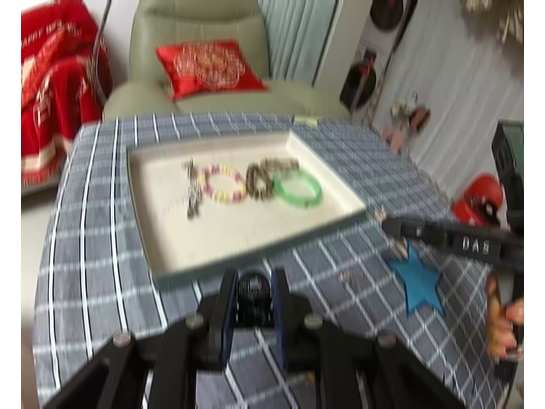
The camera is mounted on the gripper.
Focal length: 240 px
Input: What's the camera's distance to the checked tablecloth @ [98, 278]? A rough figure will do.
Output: 18cm
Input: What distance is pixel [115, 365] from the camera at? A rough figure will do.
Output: 4cm
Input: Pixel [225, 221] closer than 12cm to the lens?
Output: No
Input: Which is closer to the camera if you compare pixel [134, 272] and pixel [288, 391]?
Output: Pixel [288, 391]
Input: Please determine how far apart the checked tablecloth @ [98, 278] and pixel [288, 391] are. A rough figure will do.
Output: 21cm
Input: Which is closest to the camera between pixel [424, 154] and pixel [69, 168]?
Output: Pixel [69, 168]
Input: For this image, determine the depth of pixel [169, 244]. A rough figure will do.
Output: 23cm
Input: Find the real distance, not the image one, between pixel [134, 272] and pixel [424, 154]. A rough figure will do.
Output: 258cm
